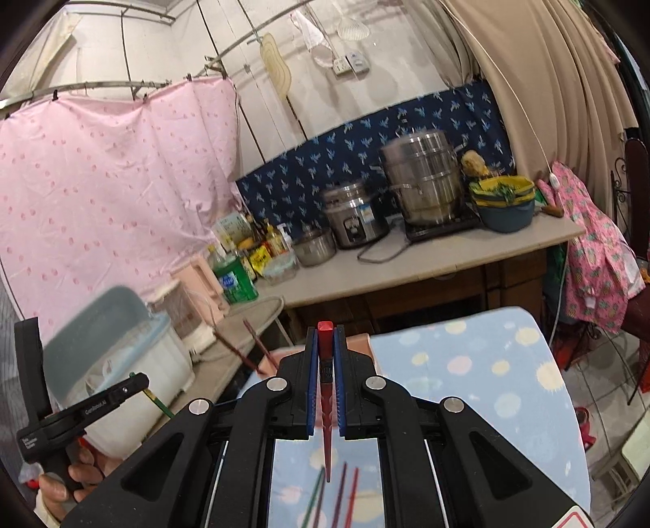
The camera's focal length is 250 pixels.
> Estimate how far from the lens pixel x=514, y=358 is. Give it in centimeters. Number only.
34
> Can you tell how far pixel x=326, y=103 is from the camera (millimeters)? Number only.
1100
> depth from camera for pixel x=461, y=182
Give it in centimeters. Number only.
77
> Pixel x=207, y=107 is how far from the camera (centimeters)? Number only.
102
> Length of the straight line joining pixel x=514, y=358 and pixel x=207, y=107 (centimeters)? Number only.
158
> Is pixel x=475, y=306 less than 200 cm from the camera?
yes
